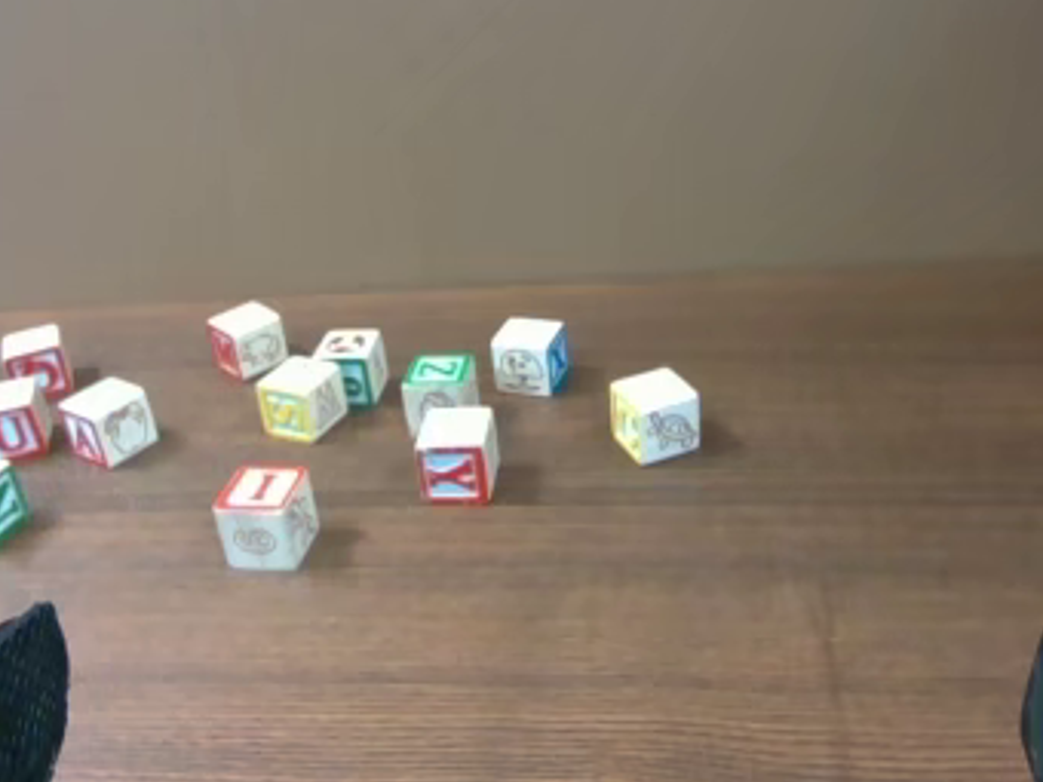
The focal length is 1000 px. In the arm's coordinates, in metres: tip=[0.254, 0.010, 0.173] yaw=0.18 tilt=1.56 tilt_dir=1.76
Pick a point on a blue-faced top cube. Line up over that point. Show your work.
Blue-faced top cube: pixel (532, 338)
Spot straight below the gripper: below the image
Gap right in the image ≈ -0.023 m
Gap up in the image ≈ 0.377 m
Image right, in the arm's axes = (cos(yaw), sin(yaw)) = (cos(0.18), sin(0.18)) = (0.984, 0.179)
Image up, in the arm's axes = (-sin(yaw), cos(yaw)) = (-0.179, 0.984)
Move = gap right × image right + gap up × image up = -0.023 × (0.984, 0.179) + 0.377 × (-0.179, 0.984) = (-0.090, 0.367) m
Target = tip + move = (0.254, 0.010) + (-0.090, 0.367) = (0.164, 0.377) m
Length of the move = √((-0.090)² + 0.367²) = 0.378 m
Lined up before moving (within 0.02 m)? 0.378 ≥ 0.02, so no
